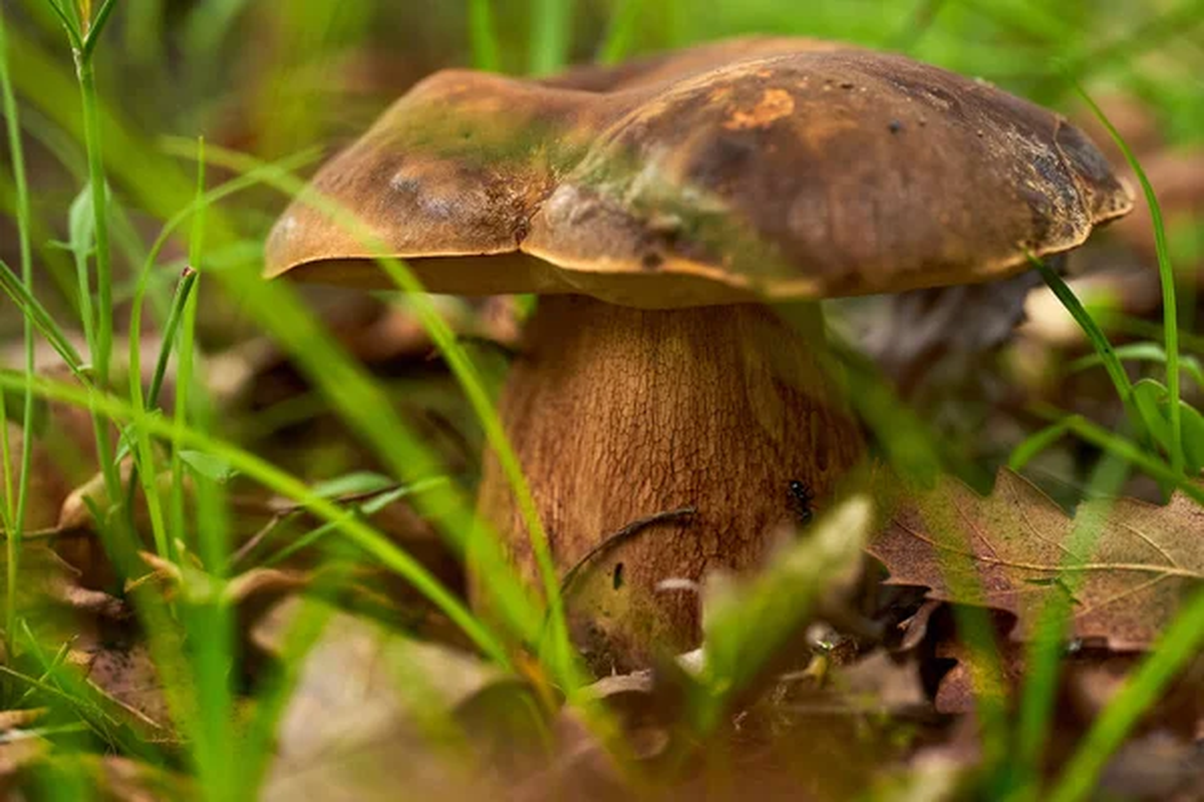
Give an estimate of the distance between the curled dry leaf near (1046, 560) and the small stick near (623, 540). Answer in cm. 6.4
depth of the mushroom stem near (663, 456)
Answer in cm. 25.5
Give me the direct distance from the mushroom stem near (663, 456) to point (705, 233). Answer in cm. 5.7
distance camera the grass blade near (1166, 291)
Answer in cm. 23.1
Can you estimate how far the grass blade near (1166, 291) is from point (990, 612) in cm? 5.3
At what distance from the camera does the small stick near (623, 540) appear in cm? 25.3
